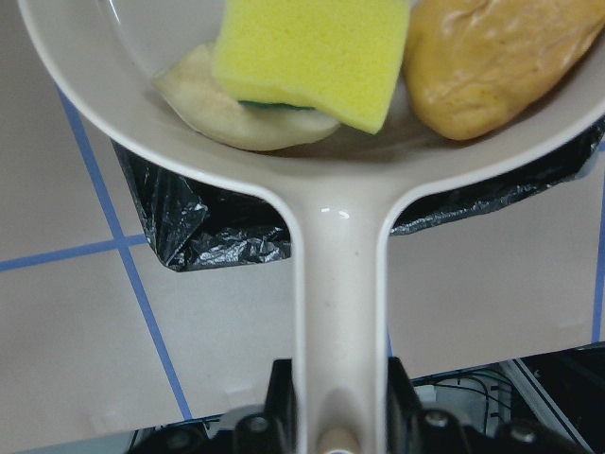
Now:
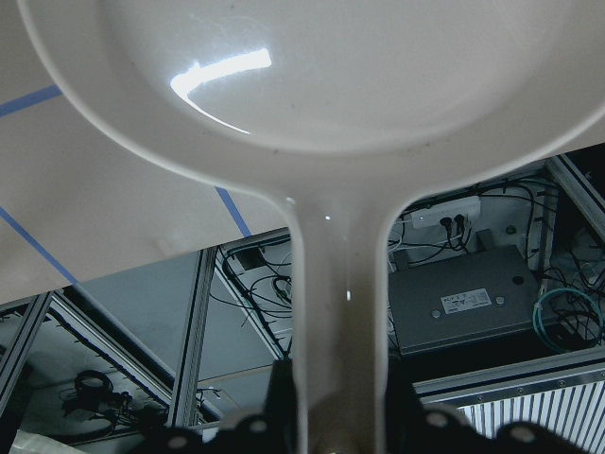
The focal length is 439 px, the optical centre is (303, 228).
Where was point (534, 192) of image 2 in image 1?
[488, 386]
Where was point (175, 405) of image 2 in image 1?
out of view
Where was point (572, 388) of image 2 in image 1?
out of view
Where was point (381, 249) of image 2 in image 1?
moved
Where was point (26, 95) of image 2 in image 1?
out of view
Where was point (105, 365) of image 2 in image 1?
out of view
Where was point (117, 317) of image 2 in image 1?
out of view
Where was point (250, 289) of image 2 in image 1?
out of view
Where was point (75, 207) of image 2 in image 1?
[13, 372]
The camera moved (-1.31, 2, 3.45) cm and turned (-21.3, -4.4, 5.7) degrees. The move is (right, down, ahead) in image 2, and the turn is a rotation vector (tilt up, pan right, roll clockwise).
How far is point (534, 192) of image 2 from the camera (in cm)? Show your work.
Same point in image 1: (488, 386)
Lens distortion: small
With the camera's turn undone = (488, 386) rotated by (21.3, 4.4, -5.7) degrees = (525, 199)
Shift in x = 525 − 534 = -9 px, too small to triangulate
Depth ≈ 136.0 cm
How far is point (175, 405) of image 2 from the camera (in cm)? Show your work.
Same point in image 1: out of view, so can't triangulate
Depth ≈ 105.7 cm
